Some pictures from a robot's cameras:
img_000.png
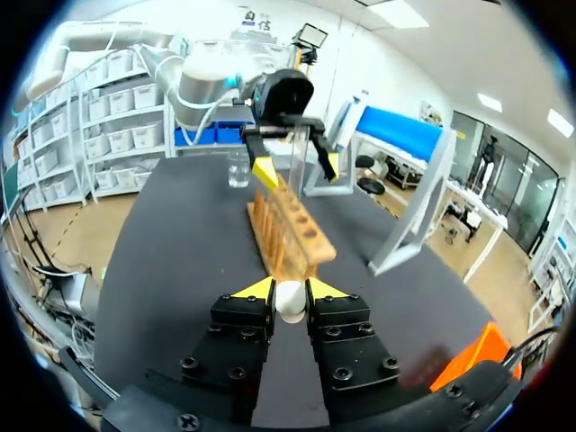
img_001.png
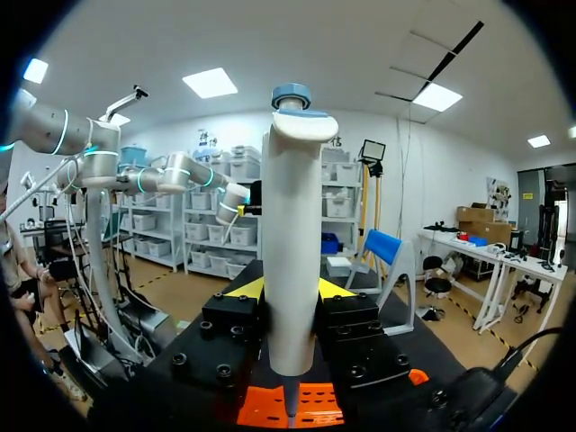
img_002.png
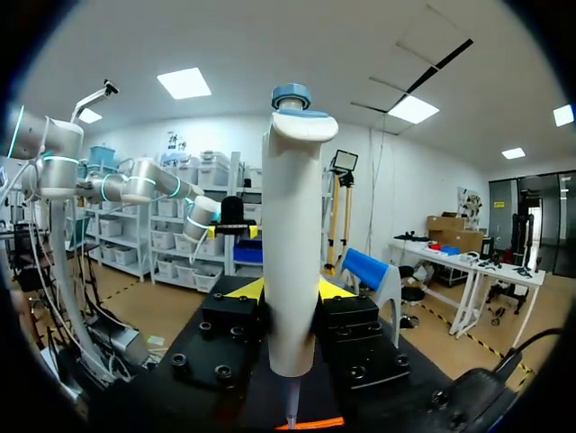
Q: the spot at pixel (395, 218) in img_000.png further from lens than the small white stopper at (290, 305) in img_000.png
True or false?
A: True
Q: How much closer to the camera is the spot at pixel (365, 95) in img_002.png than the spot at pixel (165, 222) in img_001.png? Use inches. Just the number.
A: 37.9
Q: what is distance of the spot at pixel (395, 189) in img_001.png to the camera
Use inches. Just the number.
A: 102.5
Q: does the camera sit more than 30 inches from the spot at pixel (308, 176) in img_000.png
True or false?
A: False
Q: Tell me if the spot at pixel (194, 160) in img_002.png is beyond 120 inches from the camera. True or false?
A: False
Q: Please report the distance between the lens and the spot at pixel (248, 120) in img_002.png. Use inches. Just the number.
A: 104.8
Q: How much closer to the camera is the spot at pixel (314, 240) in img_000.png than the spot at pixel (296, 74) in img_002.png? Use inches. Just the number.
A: 58.0
